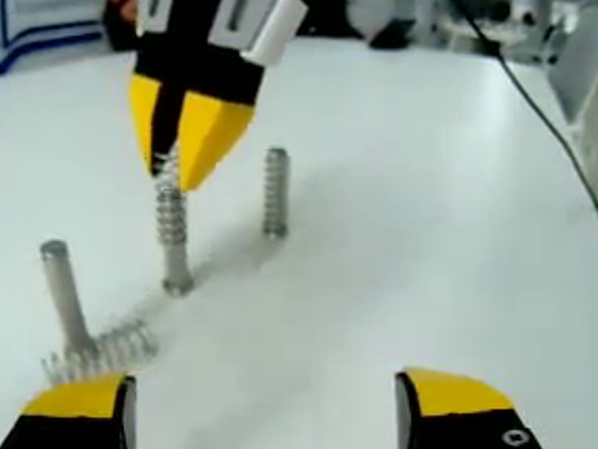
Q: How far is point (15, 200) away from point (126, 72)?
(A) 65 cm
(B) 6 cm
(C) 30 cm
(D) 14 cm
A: (A)
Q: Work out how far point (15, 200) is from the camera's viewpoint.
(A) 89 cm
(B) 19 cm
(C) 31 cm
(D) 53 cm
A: (C)
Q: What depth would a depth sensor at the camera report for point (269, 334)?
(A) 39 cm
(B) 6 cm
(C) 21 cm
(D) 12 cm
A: (C)
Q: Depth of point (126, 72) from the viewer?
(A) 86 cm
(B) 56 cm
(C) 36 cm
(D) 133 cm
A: (A)
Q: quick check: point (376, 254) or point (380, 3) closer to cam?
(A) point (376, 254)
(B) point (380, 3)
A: (A)
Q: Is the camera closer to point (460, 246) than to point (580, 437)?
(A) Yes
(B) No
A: (B)
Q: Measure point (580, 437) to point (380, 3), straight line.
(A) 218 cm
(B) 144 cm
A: (A)
